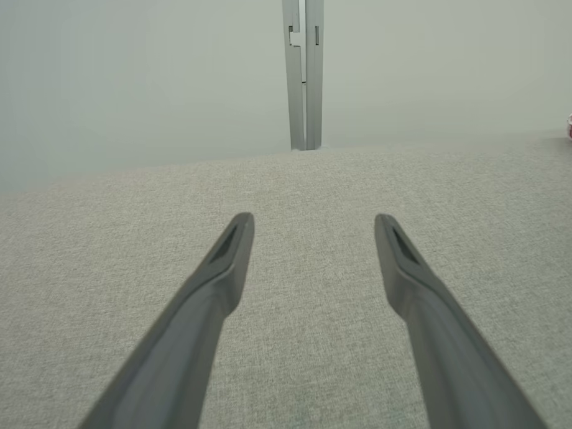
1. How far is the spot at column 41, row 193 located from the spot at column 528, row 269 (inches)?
about 19.6 in
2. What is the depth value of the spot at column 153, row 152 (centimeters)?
about 69.8 cm
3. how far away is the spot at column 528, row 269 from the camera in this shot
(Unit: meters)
about 0.212 m
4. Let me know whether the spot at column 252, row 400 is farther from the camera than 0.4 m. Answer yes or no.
no
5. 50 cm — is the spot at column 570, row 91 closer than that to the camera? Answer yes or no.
no
